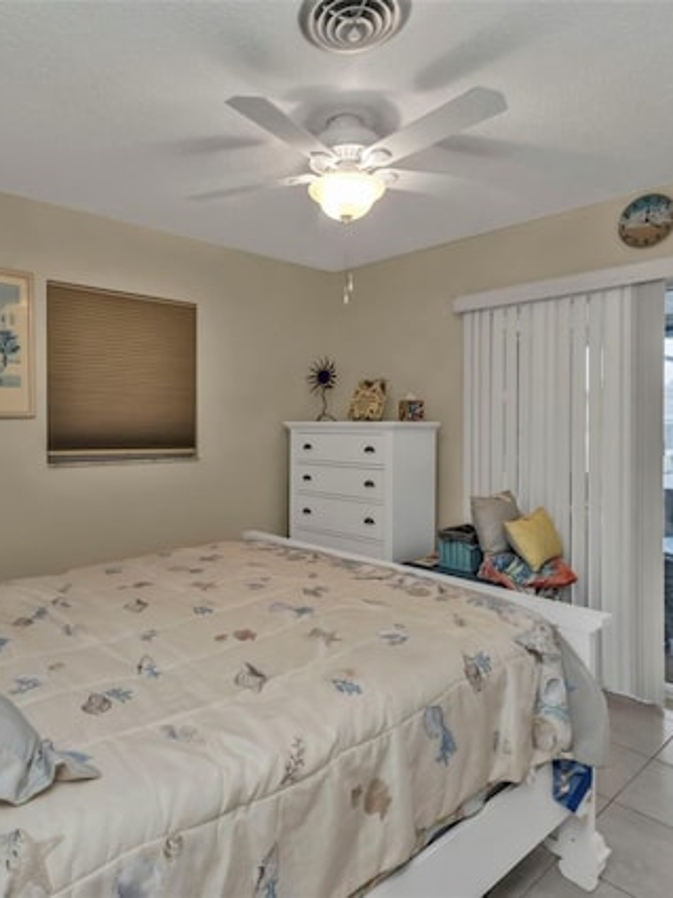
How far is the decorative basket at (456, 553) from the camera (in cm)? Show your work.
Endpoints: (462, 523), (462, 575)
True size ≈ 27.8 cm
Size in pixels = 575 - 523 = 52 px
Focal length ≈ 600 px
Distance from the camera = focal length · true size / size in pixels = 600 · 27.8 / 52 = 320.8 cm
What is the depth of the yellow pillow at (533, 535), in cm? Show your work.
Endpoints: (523, 514), (548, 563)
True size ≈ 28.3 cm
Size in pixels = √((548 - 523)² + (563 - 514)²) = 55 px
Distance from the camera = focal length · true size / size in pixels = 600 · 28.3 / 55 = 308.7 cm
